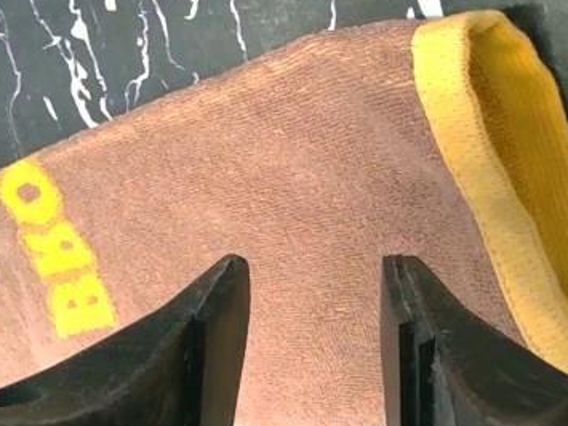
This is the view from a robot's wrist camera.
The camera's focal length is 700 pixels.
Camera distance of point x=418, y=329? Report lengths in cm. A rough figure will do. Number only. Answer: 10
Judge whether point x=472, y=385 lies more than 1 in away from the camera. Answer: Yes
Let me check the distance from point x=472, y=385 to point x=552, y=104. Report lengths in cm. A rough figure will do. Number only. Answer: 11
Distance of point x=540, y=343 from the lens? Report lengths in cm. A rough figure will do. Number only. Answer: 16
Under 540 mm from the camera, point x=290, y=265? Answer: Yes
